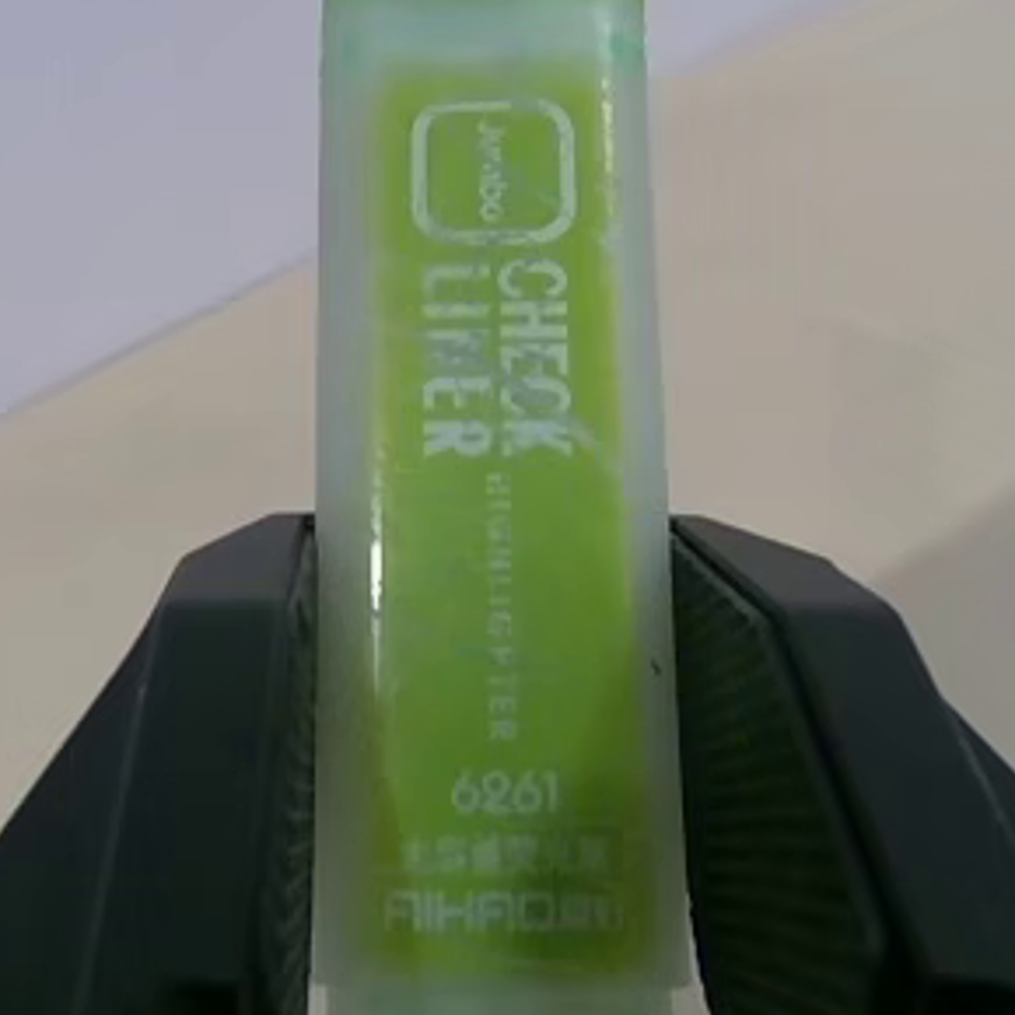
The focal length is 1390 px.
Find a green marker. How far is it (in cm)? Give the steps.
Position in the image: (495, 852)
Opposite edges: (323, 357), (656, 357)
Apparent size = 656 - 323 = 333 px
True size ≈ 2.2 cm
Depth = focal length · true size / apparent size = 1390 · 2.2 / 333 = 9.2 cm
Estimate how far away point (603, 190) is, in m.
0.094
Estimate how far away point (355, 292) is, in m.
0.093
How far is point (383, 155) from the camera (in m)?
0.094
